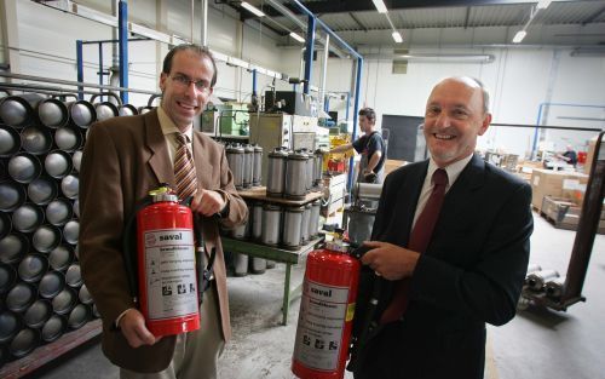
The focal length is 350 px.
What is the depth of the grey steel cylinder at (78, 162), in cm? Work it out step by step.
Opposite edges: (79, 150), (75, 170)
True size ≈ 12.9 cm
Size in the image = √((79 − 75)² + (170 − 150)²) = 20 px
Distance from the camera = focal length × true size ÷ size in the image = 350 × 12.9 ÷ 20 = 225.8 cm
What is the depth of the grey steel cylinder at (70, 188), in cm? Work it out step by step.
Opposite edges: (70, 174), (70, 199)
True size ≈ 15.0 cm
Size in the image = 199 − 174 = 25 px
Distance from the camera = focal length × true size ÷ size in the image = 350 × 15.0 ÷ 25 = 210.0 cm
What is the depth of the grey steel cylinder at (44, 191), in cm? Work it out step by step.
Opposite edges: (26, 191), (58, 191)
True size ≈ 17.8 cm
Size in the image = 58 − 26 = 32 px
Distance from the camera = focal length × true size ÷ size in the image = 350 × 17.8 ÷ 32 = 194.7 cm
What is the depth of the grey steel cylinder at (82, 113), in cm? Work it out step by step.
Opposite edges: (82, 100), (82, 128)
True size ≈ 17.5 cm
Size in the image = 128 − 100 = 28 px
Distance from the camera = focal length × true size ÷ size in the image = 350 × 17.5 ÷ 28 = 218.8 cm
